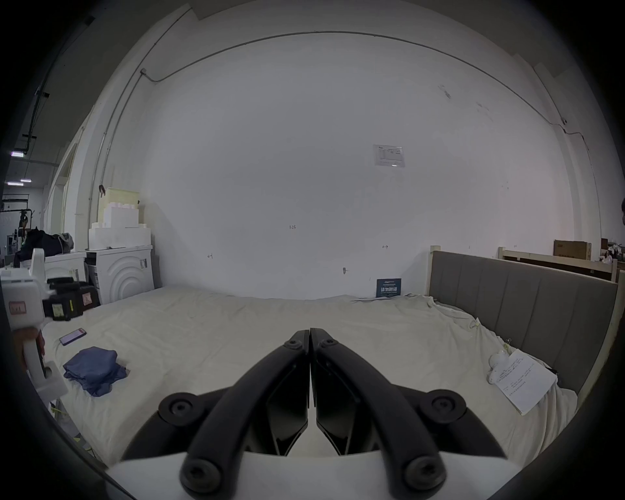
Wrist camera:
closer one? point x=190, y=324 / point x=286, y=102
Closer: point x=190, y=324

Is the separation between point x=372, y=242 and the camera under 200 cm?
yes

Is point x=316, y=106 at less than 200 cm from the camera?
yes

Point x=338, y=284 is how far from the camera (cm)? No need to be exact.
121 cm or so.

